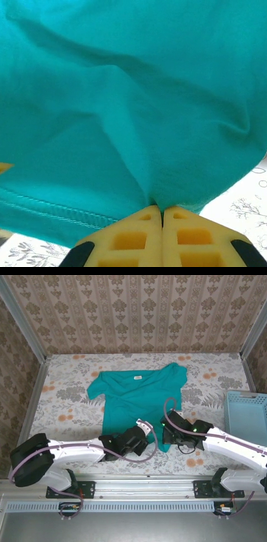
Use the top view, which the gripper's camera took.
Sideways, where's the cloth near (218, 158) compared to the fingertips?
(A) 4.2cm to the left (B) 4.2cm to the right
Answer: (B)
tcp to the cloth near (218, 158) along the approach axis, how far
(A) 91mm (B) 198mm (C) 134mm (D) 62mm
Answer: (D)
